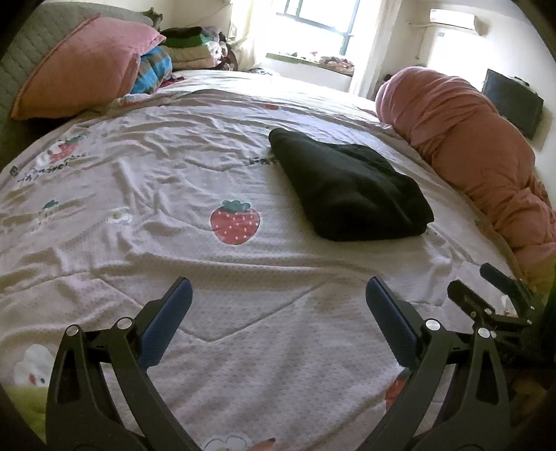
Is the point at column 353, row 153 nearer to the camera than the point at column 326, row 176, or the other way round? The point at column 326, row 176
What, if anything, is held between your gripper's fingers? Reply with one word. Nothing
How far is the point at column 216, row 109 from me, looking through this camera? 51.1 centimetres
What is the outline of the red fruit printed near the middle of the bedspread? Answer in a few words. Rounded strawberry shape, leafy top
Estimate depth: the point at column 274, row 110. 59.2 centimetres
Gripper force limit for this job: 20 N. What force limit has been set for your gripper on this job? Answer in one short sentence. The gripper force limit is 20 N.
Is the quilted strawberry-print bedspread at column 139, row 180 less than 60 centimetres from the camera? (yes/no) Yes
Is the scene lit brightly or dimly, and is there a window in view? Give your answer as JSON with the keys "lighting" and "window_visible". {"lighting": "bright", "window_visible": true}
